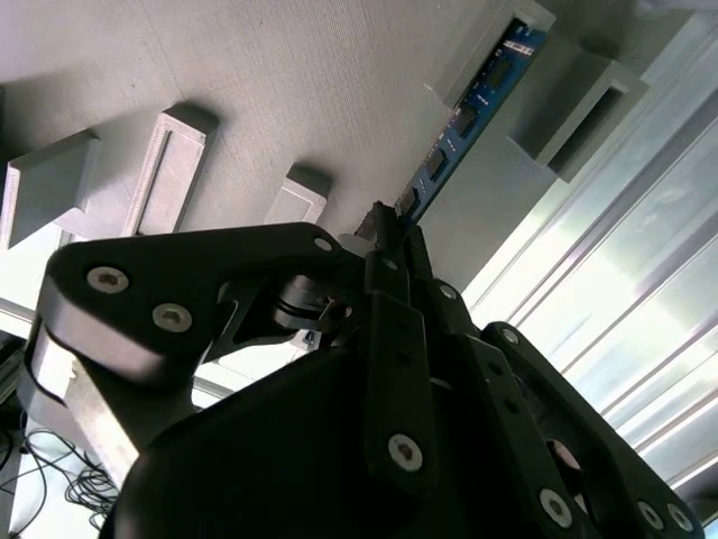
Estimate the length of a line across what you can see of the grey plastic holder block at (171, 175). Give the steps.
Physical size ≈ 1.9 cm
Edge pixels: (143, 165), (194, 184)
Size in pixels = √((194 − 143)² + (184 − 165)²) = 54 px
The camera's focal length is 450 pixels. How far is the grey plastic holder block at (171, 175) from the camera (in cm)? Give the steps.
Depth = focal length × physical size ÷ size in pixels = 450 × 1.9 ÷ 54 = 15.8 cm
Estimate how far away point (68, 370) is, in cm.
7.0
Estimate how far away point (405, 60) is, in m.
0.15
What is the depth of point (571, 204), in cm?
17.9
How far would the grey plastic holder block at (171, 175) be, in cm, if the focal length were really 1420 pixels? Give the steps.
Depth = focal length × physical size ÷ size in pixels = 1420 × 1.9 ÷ 54 = 50.0 cm
